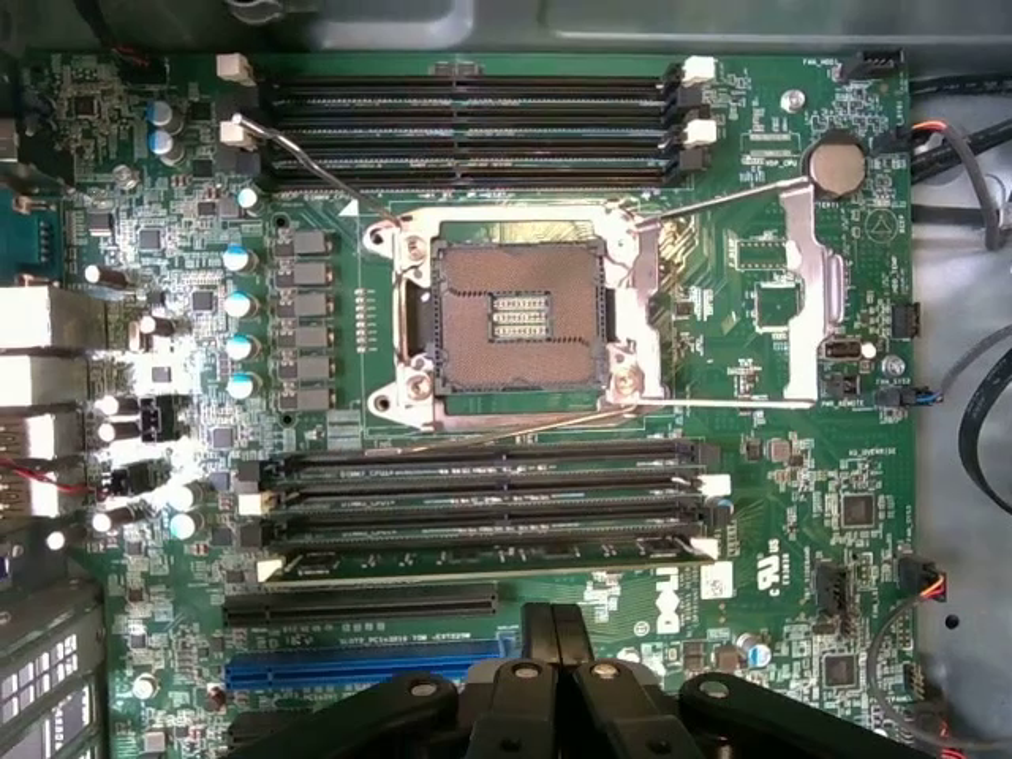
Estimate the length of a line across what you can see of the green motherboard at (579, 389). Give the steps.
Physical size ≈ 25.7 cm
Endpoints: (179, 403), (908, 378)
Apparent size = √((908 − 179)² + (403 − 378)²) = 729 px
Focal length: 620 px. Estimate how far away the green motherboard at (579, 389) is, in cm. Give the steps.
Distance from the camera = focal length × physical size / apparent size = 620 × 25.7 / 729 = 21.9 cm
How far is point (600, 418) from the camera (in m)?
0.216
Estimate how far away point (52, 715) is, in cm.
18.5
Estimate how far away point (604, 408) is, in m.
0.216
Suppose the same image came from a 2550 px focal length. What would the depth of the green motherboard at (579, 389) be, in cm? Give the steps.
Distance from the camera = focal length × physical size / apparent size = 2550 × 25.7 / 729 = 89.9 cm
